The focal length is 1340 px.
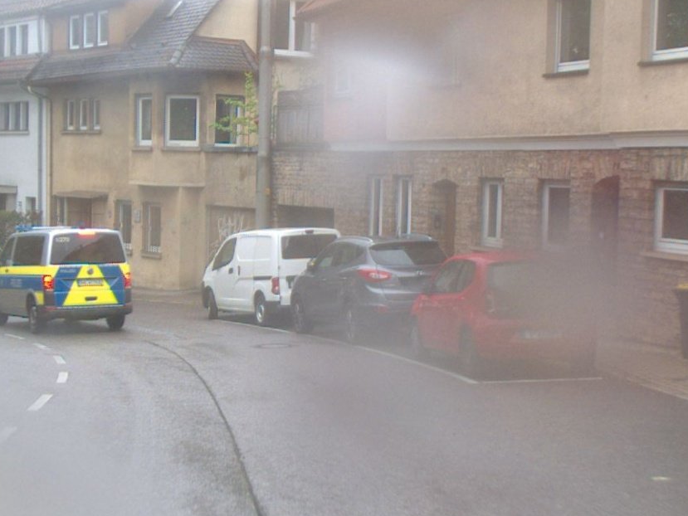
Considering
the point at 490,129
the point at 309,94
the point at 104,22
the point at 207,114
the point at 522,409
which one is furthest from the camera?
the point at 104,22

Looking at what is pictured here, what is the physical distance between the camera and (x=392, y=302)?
69.0 feet

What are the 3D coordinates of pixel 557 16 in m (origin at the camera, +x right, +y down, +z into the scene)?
(3.55, -3.84, 22.55)

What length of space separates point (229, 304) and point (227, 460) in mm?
18054

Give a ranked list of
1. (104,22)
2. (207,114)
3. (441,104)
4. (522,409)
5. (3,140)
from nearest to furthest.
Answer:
(522,409), (441,104), (207,114), (104,22), (3,140)

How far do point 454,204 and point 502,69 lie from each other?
3.74 m

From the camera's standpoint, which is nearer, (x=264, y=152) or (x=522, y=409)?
(x=522, y=409)

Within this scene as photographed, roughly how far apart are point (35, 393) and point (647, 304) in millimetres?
9132

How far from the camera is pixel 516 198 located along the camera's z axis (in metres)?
24.1

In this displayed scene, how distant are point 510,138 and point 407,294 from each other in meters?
4.35

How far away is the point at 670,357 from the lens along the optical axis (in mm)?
17354

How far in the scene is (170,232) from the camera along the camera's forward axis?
3691 cm

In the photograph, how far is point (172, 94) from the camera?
36395 millimetres

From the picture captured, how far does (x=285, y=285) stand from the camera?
1014 inches

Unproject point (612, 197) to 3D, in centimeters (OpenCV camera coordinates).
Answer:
(425, -92, 2157)

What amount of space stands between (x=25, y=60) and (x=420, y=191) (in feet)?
65.8

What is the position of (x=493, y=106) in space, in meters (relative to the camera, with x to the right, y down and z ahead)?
(2.68, -2.60, 24.31)

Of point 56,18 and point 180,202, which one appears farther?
point 56,18

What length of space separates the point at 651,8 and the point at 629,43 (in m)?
0.57

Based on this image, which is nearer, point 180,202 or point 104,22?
point 180,202

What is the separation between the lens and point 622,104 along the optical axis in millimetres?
19594

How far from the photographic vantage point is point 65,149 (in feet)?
137

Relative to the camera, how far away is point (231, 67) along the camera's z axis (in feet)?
119
